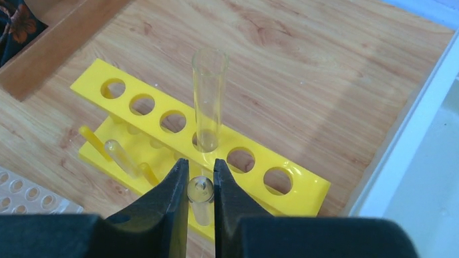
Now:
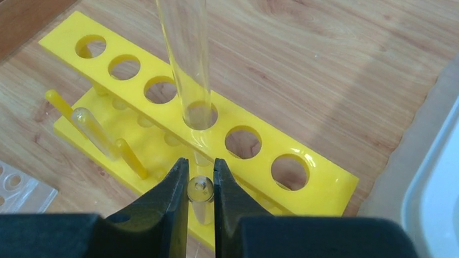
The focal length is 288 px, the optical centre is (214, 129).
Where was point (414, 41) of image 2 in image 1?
[388, 67]
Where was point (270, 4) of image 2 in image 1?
[261, 36]
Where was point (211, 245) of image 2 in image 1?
[213, 251]
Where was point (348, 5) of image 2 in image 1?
[330, 35]
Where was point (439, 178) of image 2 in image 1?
[371, 202]
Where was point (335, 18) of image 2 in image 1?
[318, 47]
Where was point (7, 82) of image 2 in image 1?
[35, 113]
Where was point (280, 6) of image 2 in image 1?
[270, 37]
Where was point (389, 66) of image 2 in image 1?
[366, 90]
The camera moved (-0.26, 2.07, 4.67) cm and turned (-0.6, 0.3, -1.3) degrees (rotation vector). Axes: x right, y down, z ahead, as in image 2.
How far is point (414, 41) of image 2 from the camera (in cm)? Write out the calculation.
Same point in image 1: (388, 67)
Lens distortion: small
With the camera's turn undone = (388, 67) rotated by (0.6, -0.3, 1.3) degrees = (388, 68)
Shift in y = 68 - 41 = 27 px
Pixels from centre = 68 - 129 = -61 px
Depth = (focal length · move down - pixels from centre · move ahead) / shift = (288 · 2.07 - (-61) · 4.67) / 27 = (596.16 - (-284.87)) / 27 = 881.03 / 27 = 32.6 cm
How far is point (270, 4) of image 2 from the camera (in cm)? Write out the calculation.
Same point in image 1: (261, 36)
Lens distortion: small
With the camera's turn undone = (261, 36) rotated by (0.6, -0.3, 1.3) degrees = (262, 34)
Shift in y = 34 - 4 = 30 px
Pixels from centre = 34 - 129 = -95 px
Depth = (focal length · move down - pixels from centre · move ahead) / shift = (288 · 2.07 - (-95) · 4.67) / 30 = (596.16 - (-443.65)) / 30 = 1039.81 / 30 = 34.7 cm
